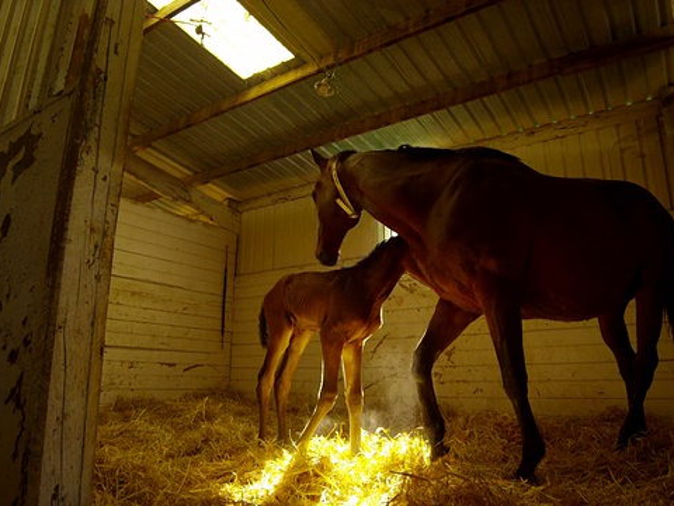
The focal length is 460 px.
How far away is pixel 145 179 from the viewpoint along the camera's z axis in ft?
23.7

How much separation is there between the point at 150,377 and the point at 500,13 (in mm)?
6712

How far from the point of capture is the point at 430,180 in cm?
283

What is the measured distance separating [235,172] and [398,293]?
3.16m

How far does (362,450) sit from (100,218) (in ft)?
8.32

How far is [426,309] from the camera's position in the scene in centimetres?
651

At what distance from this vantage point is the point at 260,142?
6.77 meters

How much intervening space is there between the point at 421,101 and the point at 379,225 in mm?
2322

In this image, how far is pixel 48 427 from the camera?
1.37 meters

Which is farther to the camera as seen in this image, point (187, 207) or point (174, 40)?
point (187, 207)

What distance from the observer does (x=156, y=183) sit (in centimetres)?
737

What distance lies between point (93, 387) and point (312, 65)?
4.19 metres

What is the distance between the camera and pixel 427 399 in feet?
9.34

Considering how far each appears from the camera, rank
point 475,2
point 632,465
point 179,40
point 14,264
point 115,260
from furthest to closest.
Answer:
1. point 115,260
2. point 179,40
3. point 475,2
4. point 632,465
5. point 14,264

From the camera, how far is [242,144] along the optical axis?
685 cm

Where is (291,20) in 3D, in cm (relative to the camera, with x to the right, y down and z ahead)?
(-44, -224, 447)

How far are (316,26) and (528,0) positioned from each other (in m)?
1.96

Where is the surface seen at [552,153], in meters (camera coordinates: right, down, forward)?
(2.86, -1.31, 6.00)

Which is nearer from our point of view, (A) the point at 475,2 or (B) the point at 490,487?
(B) the point at 490,487

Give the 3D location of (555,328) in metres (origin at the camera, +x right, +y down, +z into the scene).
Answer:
(2.64, 0.91, 5.47)

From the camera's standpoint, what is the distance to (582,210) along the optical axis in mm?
2594

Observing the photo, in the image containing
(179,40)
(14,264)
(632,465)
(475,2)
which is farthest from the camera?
(179,40)
